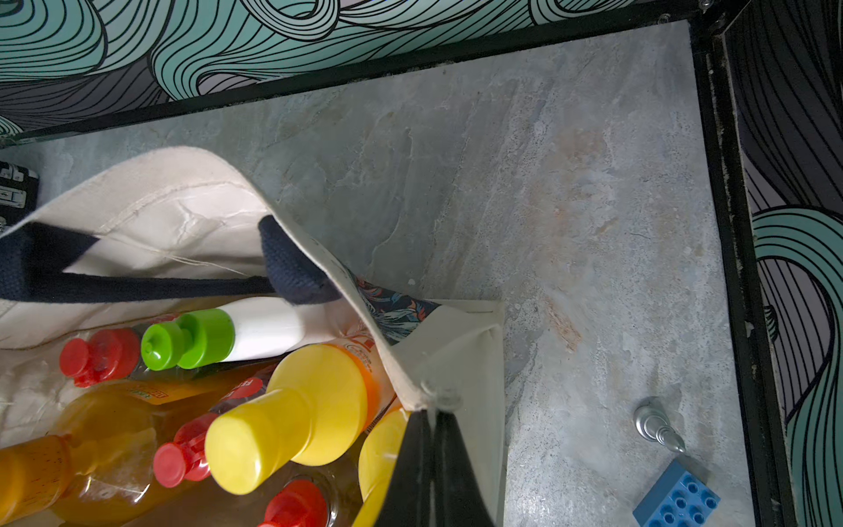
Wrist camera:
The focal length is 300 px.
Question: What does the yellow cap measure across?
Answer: About 0.030 metres.

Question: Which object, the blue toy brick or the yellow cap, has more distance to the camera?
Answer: The blue toy brick.

